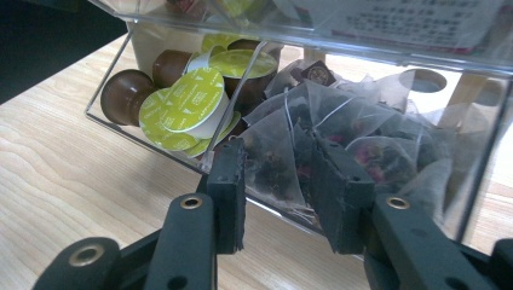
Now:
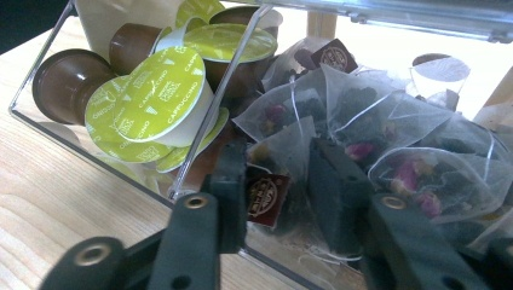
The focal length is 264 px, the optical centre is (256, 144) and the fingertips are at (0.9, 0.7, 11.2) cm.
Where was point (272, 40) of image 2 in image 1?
[273, 61]
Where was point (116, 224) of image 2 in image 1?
[153, 201]
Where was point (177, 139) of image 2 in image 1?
[204, 131]
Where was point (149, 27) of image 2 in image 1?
[182, 52]
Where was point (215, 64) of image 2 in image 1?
[231, 79]
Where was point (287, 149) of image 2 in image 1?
[280, 138]
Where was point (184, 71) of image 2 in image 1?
[210, 85]
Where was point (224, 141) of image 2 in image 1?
[236, 135]
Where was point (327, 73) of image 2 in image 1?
[309, 86]
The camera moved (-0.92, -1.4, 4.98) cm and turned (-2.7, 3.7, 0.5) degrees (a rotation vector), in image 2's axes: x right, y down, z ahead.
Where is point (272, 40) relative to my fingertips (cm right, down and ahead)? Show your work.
In image 1: (273, 61)
Lens distortion: small
Without the rotation = (273, 61) rotated by (2.7, -3.7, -0.5) degrees = (255, 47)
Shift in x = 255 - 272 = -17 px
Pixels from centre = 255 - 256 = -1 px
Depth = (focal length * move right - pixels from centre * move ahead) / shift = (264 * (-0.92) - (-1) * 4.98) / (-17) = (-242.88 - (-4.98)) / (-17) = -237.9 / (-17) = 14.0 cm
Right of the camera = (x - centre x) * depth / focal length = (272 - 256) * 14.0 / 264 = 0.8 cm
Down from the camera = (y - centre y) * depth / focal length = (40 - 144) * 14.0 / 264 = -5.5 cm
Offset = (right, down, depth) - fingertips = (0.8, -5.5, 14.0) - (0.9, 0.7, 11.2) = (-0.1, -6.2, 2.8) cm
Would closing now pinch that exact spot? no
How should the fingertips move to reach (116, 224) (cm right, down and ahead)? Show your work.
In image 1: (153, 201)
Lens distortion: small
Without the rotation = (153, 201) rotated by (2.7, -3.7, -0.5) degrees = (134, 190)
Shift in y = 190 - 224 = -34 px
Pixels from centre = 190 - 144 = 46 px
Depth = (focal length * move down - pixels from centre * move ahead) / shift = (264 * (-1.4) - 46 * 4.98) / (-34) = (-369.6 - 229.08) / (-34) = -598.68 / (-34) = 17.6 cm
Right of the camera = (x - centre x) * depth / focal length = (116 - 256) * 17.6 / 264 = -9.3 cm
Down from the camera = (y - centre y) * depth / focal length = (224 - 144) * 17.6 / 264 = 5.3 cm
Offset = (right, down, depth) - fingertips = (-9.3, 5.3, 17.6) - (0.9, 0.7, 11.2) = (-10.2, 4.6, 6.4) cm
Would closing now pinch that exact spot? no
